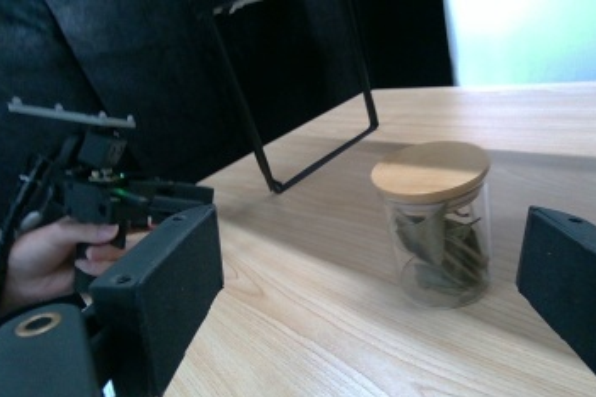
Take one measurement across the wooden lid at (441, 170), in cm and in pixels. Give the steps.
Physical size ≈ 6.3 cm
Edge pixels: (375, 184), (490, 161)
Size in the image = √((490 − 375)² + (184 − 161)²) = 117 px
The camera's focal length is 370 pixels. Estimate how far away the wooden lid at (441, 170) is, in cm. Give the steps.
Depth = focal length × physical size / size in the image = 370 × 6.3 / 117 = 19.9 cm
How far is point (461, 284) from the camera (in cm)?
21.8
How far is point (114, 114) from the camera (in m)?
1.09
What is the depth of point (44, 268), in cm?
31.7
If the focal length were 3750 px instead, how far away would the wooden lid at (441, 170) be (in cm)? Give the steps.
Depth = focal length × physical size / size in the image = 3750 × 6.3 / 117 = 201.9 cm
